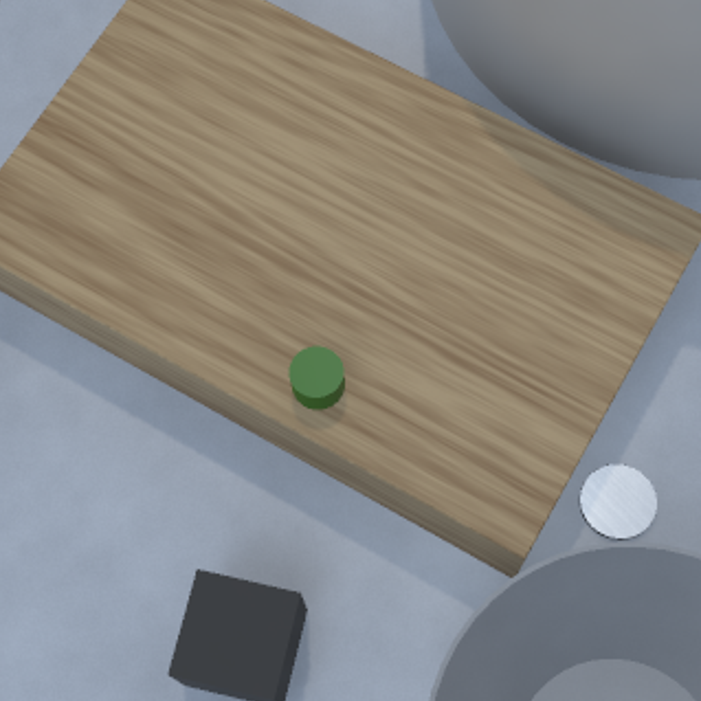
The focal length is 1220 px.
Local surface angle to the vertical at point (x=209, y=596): 90 deg
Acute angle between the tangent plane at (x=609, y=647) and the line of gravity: 35 deg
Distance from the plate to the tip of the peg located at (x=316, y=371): 1.1 cm
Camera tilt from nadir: 21 deg
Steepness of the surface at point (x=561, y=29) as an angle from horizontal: 88 deg
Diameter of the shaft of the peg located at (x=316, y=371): 1.6 cm
